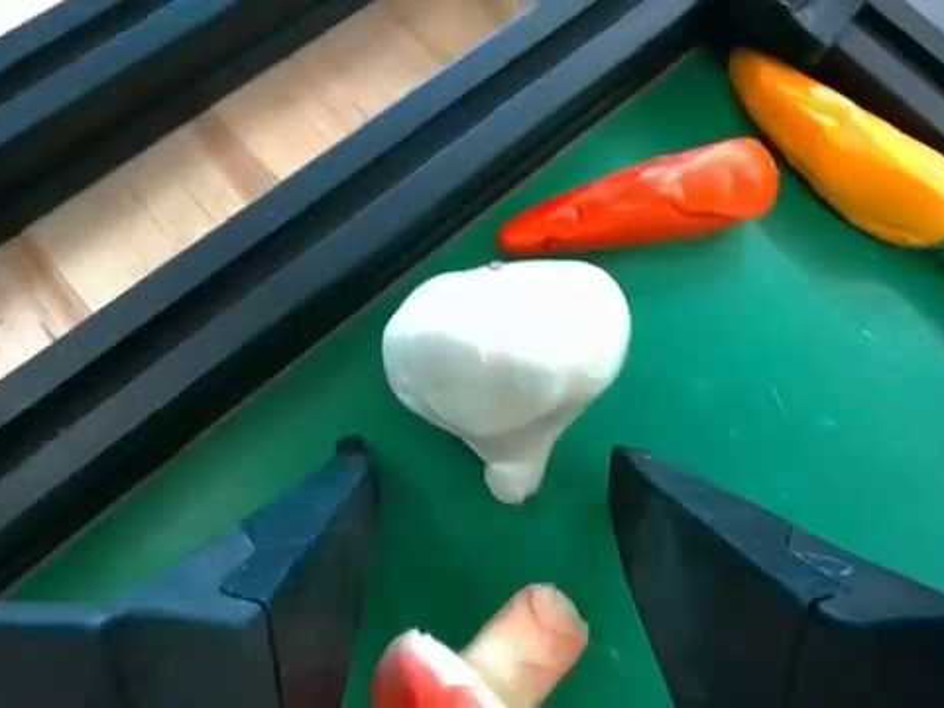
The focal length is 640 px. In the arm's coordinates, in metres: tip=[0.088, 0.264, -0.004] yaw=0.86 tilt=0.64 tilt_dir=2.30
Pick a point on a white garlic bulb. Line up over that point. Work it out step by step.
White garlic bulb: pixel (506, 364)
Going straight down, the gripper lands at: (495, 471)
Error right in the image ≈ -0.003 m
Error up in the image ≈ 0.014 m
Image right, in the arm's axes = (cos(yaw), sin(yaw)) = (cos(0.86), sin(0.86)) = (0.652, 0.758)
Image up, in the arm's axes = (-sin(yaw), cos(yaw)) = (-0.758, 0.652)
Move = error right · image right + error up · image up = -0.003 · (0.652, 0.758) + 0.014 · (-0.758, 0.652) = (-0.013, 0.007) m
Target = tip + move = (0.088, 0.264) + (-0.013, 0.007) = (0.075, 0.271) m
Length of the move = √((-0.013)² + 0.007²) = 0.015 m
Lined up to begin with (within 0.02 m)? 0.015 < 0.02, so yes
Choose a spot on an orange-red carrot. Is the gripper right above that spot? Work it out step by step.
Orange-red carrot: pixel (649, 195)
Going straight down, the gripper lands at: (495, 471)
Error right in the image ≈ 0.029 m
Error up in the image ≈ 0.051 m
Image right, in the arm's axes = (cos(yaw), sin(yaw)) = (cos(0.86), sin(0.86)) = (0.652, 0.758)
Image up, in the arm's axes = (-sin(yaw), cos(yaw)) = (-0.758, 0.652)
Move = error right · image right + error up · image up = 0.029 · (0.652, 0.758) + 0.051 · (-0.758, 0.652) = (-0.020, 0.055) m
Target = tip + move = (0.088, 0.264) + (-0.020, 0.055) = (0.068, 0.319) m
Length of the move = √((-0.020)² + 0.055²) = 0.059 m
Lined up (within 0.02 m)? 0.059 ≥ 0.02, so no
